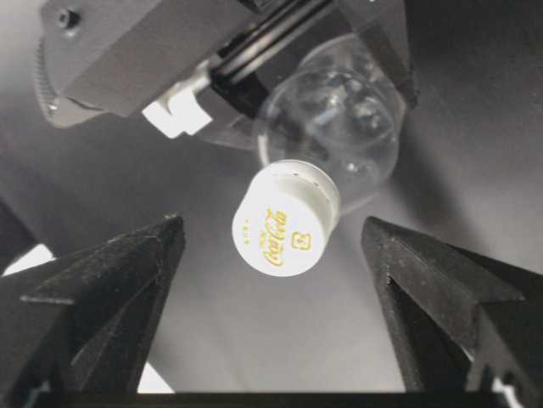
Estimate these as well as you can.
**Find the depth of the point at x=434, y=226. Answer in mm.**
385 mm.

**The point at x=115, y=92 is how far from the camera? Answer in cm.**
18.1 cm.

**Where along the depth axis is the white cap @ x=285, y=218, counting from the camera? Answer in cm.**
17.4 cm.

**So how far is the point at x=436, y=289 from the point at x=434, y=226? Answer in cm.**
29.5 cm.

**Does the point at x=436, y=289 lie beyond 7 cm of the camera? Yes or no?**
Yes.

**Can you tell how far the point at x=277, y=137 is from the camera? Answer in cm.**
23.1 cm.

